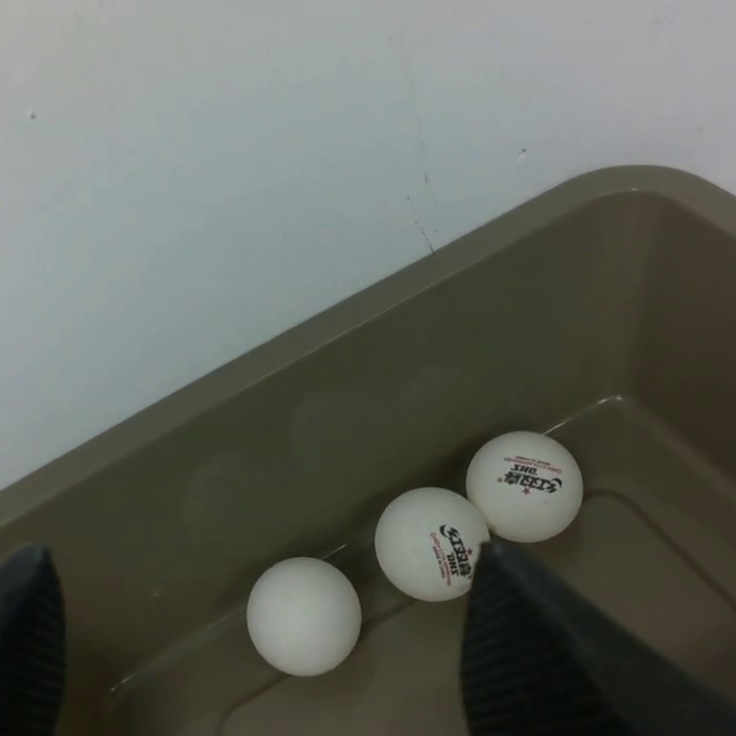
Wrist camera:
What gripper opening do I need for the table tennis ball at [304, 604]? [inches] Just about 1.5 inches.
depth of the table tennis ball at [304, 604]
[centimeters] Its depth is about 30.2 centimeters.
